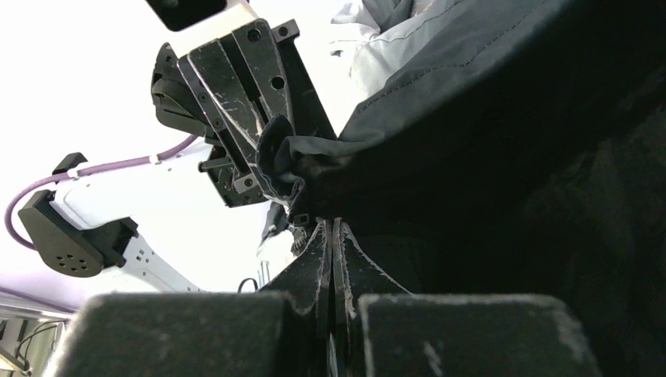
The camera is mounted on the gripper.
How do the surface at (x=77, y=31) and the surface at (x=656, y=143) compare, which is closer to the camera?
The surface at (x=656, y=143) is closest.
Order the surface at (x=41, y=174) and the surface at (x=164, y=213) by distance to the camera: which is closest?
I'd say the surface at (x=164, y=213).
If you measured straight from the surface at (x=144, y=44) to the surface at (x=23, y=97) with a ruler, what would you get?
About 268 millimetres apart.
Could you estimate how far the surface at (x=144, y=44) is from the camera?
Maybe 765 millimetres.
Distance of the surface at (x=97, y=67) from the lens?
That's 760 millimetres.
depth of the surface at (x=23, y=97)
It's roughly 744 millimetres from the lens.
